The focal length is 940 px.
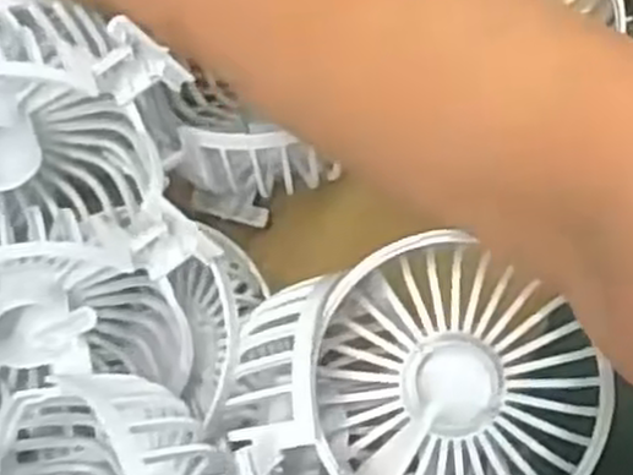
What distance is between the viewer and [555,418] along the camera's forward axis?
0.954 ft

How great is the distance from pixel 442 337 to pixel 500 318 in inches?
0.77

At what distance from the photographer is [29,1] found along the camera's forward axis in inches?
12.07

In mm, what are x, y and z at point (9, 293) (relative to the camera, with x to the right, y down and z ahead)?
(-91, 17, 291)

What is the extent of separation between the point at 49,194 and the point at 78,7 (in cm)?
6.3

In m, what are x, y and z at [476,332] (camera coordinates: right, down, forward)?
(0.052, 0.031, 0.300)

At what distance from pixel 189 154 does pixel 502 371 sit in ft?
0.40

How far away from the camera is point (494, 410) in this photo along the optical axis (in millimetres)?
294

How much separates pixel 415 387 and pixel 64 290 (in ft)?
0.37

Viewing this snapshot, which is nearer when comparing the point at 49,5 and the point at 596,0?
the point at 49,5

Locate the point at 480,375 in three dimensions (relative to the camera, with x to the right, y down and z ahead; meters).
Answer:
(0.052, 0.044, 0.297)

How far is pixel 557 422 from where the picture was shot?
0.29 m

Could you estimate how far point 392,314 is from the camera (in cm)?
30.4

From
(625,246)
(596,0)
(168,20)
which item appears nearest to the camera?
(625,246)

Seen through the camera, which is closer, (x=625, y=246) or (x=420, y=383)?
(x=625, y=246)

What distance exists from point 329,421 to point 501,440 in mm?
54

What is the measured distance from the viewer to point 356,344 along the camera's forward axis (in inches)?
12.08

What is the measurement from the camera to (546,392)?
0.29 metres

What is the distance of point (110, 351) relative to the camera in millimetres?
320

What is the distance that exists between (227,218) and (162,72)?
0.10 meters

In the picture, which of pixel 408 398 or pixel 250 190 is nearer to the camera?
pixel 408 398

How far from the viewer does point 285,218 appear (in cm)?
37.1

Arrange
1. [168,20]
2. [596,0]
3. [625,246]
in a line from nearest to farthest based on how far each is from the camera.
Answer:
[625,246]
[168,20]
[596,0]
